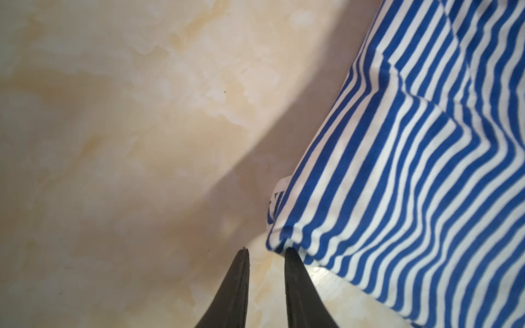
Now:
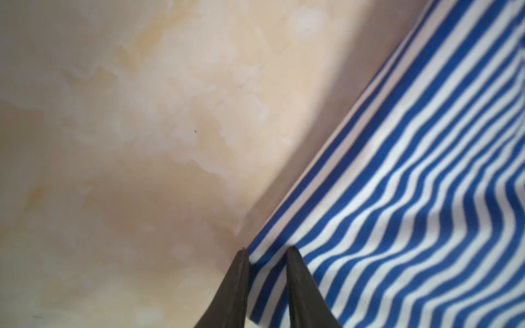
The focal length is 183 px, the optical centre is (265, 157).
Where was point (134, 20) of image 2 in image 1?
[184, 16]
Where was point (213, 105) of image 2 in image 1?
[238, 73]
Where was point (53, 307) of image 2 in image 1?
[85, 255]
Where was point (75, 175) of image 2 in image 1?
[126, 127]
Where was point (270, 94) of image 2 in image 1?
[280, 65]
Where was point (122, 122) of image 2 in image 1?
[169, 84]
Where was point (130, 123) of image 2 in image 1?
[175, 86]
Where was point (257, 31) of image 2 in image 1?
[270, 24]
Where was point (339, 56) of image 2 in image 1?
[326, 40]
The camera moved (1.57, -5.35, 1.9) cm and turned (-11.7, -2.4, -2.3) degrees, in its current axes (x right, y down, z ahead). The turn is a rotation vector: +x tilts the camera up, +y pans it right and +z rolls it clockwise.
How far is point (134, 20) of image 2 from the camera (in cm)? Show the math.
Match in image 1: (184, 16)
Lens distortion: small, but non-square pixels can throw off triangulation
Depth by eye ≈ 8.4 cm
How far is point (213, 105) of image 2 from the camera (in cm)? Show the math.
Match in image 1: (238, 73)
Lens distortion: small
Without the rotation = (238, 73) rotated by (11.7, 2.4, 2.3) degrees = (247, 22)
Parallax in y = 22 - 105 = -83 px
Pixels from centre = 22 - 157 = -135 px
Depth = (focal length * move down - pixels from centre * move ahead) / parallax = (183 * (-5.35) - (-135) * 1.9) / (-83) = (-979.05 - (-256.5)) / (-83) = -722.55 / (-83) = 8.7 cm
